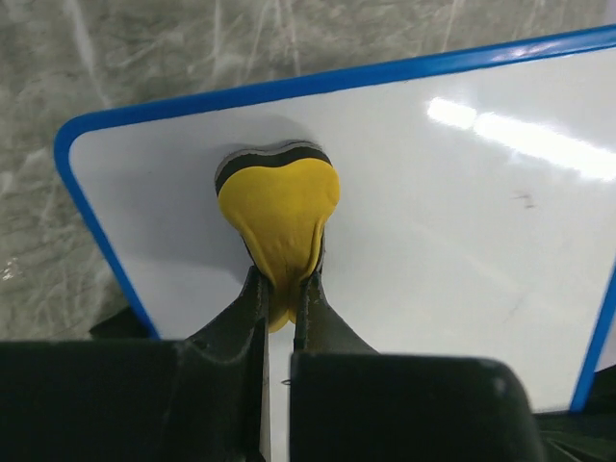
farther one between point (522,364) and point (315,50): Point (315,50)
straight-line distance point (170,254) to the yellow eraser at (280,217): 0.064m
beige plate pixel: Not in this picture
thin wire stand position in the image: Can't see any thin wire stand
